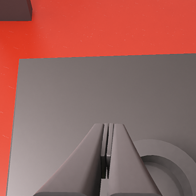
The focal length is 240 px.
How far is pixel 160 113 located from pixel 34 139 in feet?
0.515

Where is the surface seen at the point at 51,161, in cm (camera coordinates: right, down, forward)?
(-5.0, 6.9, 27.6)

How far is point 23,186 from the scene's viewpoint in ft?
0.859

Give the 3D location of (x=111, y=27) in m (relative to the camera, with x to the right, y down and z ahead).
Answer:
(0.093, -0.460, 1.593)

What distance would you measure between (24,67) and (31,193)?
0.543ft

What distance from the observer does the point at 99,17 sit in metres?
1.639

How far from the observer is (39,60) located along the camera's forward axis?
13.75 inches

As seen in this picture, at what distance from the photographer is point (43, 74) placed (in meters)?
0.337

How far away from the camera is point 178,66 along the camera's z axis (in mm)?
352

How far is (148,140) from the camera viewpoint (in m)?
0.265

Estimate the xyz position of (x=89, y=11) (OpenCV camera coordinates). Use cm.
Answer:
(-5.4, -58.9, 166.7)

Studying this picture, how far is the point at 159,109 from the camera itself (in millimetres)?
314

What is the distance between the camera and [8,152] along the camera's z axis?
1.146 metres

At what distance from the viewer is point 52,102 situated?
31.5 cm
